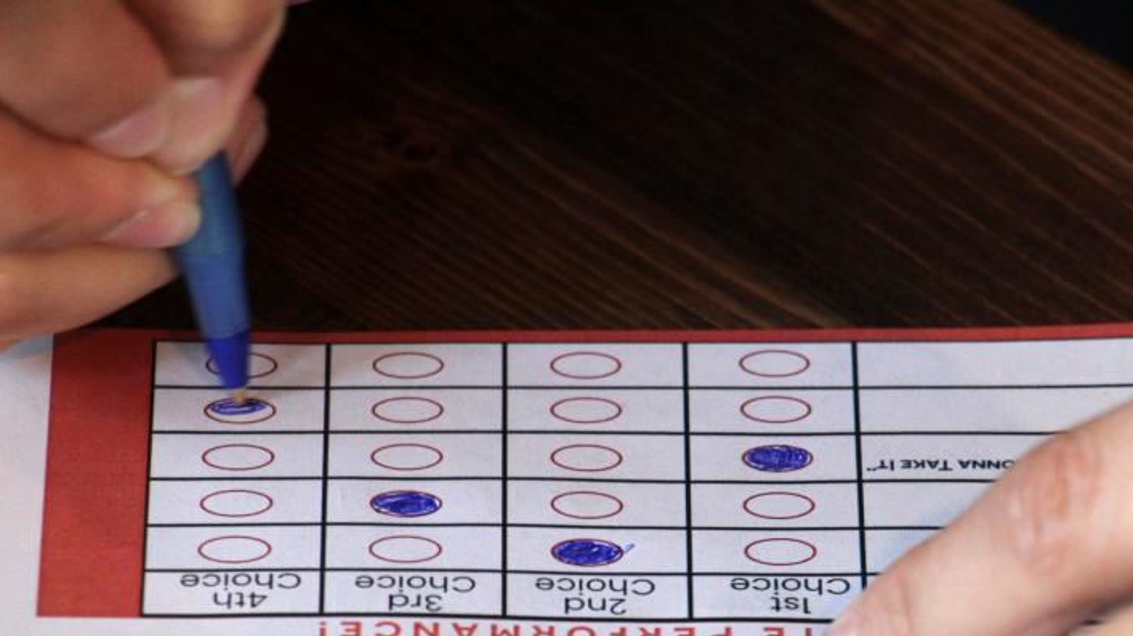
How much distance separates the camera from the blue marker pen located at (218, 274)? ~34.5cm
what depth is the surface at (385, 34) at ~39.1cm
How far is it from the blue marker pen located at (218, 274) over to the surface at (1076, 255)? ~11.8cm
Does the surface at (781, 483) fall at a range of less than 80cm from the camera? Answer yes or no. yes
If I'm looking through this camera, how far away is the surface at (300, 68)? ~38.7cm
